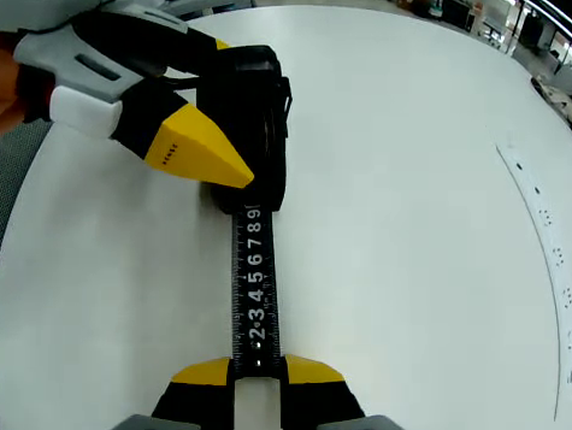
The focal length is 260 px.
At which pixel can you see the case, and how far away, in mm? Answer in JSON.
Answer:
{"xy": [253, 125], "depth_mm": 112}

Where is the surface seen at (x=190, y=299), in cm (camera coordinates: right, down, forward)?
(-5.5, 4.9, 13.5)

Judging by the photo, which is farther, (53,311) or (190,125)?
(53,311)

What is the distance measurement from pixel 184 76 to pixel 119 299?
0.846ft

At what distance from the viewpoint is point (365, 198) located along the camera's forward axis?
0.17 m

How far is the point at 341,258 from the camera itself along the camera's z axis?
147 mm

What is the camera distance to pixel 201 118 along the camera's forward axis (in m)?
0.10

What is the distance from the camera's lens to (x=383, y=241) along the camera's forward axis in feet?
0.50

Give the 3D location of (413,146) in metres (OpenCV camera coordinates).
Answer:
(0.109, -0.059, 0.192)

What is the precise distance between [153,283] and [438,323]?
0.589ft

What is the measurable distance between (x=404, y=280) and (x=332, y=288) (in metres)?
0.04

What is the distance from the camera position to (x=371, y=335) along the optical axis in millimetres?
125

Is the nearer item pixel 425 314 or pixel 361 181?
pixel 425 314

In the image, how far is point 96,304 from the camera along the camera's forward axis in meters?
0.13

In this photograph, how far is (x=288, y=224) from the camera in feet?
0.52

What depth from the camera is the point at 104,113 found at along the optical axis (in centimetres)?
7.3

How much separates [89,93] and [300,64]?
246mm

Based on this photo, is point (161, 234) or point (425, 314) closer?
point (425, 314)
